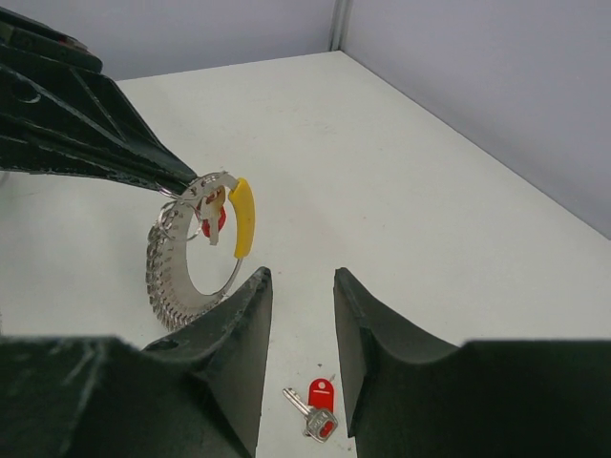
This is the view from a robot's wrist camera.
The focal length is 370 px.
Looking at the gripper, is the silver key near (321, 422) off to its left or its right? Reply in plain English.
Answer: Right, as far as I can tell.
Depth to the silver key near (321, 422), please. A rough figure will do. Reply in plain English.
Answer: About 31 centimetres from the camera.
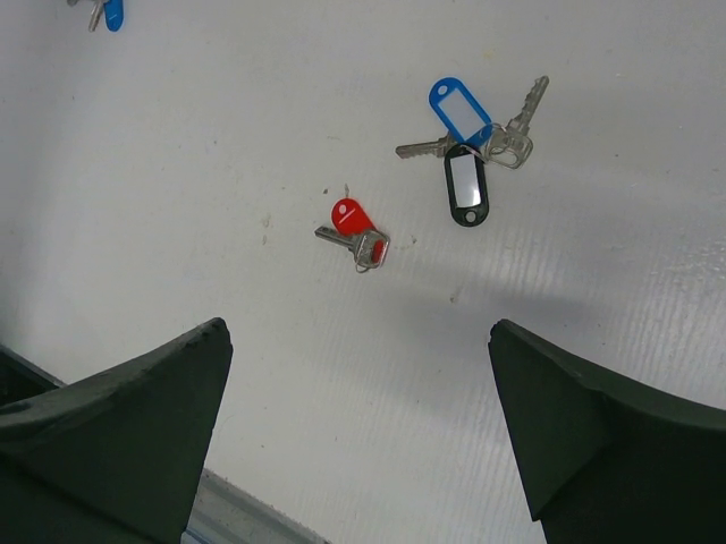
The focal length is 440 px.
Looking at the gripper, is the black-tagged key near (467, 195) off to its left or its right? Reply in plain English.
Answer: Right, as far as I can tell.
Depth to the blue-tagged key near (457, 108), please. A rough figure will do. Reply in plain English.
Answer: About 26 centimetres from the camera.
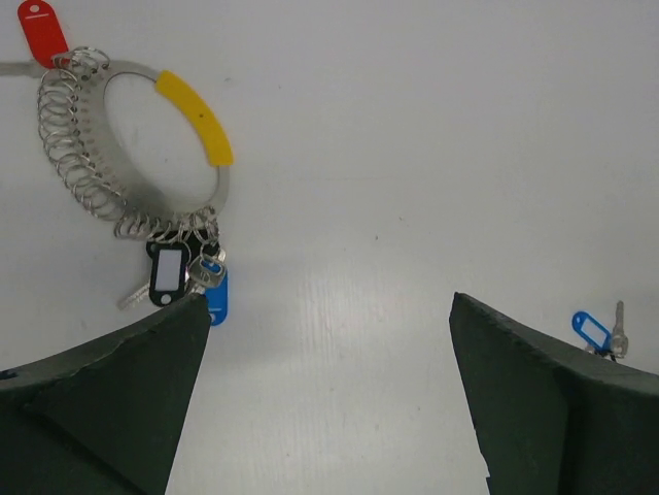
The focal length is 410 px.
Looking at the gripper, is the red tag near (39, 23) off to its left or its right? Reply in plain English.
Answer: Left, as far as I can tell.
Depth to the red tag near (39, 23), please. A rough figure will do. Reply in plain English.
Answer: About 27 centimetres from the camera.
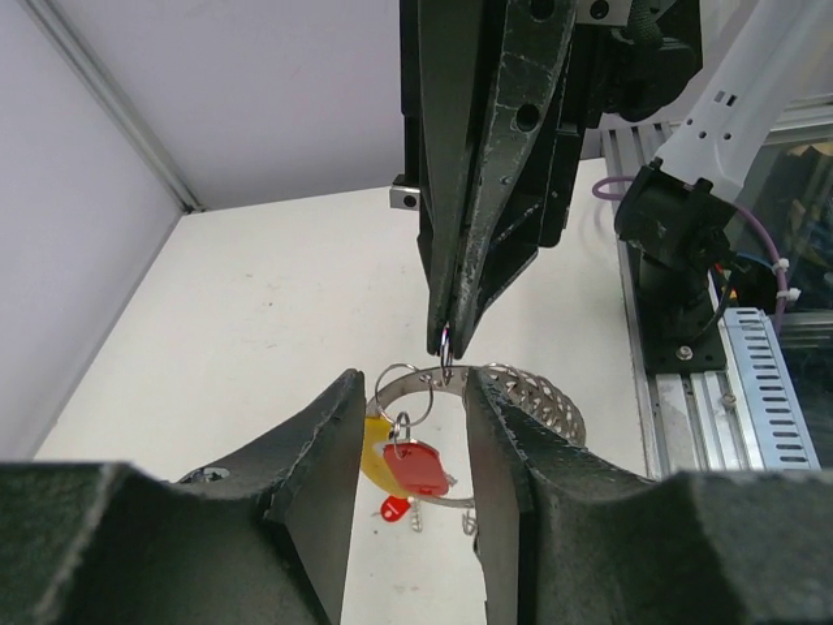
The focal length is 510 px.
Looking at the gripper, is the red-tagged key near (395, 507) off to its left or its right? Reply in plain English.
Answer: Left, as far as I can tell.
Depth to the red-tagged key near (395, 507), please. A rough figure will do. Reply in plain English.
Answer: About 46 centimetres from the camera.
